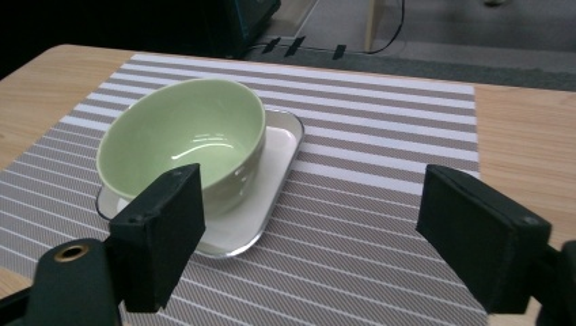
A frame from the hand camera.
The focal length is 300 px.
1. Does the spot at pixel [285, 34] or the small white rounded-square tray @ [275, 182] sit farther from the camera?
the spot at pixel [285, 34]
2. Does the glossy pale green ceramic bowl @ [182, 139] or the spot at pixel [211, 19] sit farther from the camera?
the spot at pixel [211, 19]
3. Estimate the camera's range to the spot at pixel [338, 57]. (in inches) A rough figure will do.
roughly 58 in
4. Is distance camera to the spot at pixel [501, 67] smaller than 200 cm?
yes
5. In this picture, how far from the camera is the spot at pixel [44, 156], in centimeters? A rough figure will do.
roughly 31 cm
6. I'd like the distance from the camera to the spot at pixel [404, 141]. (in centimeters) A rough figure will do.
roughly 26 cm
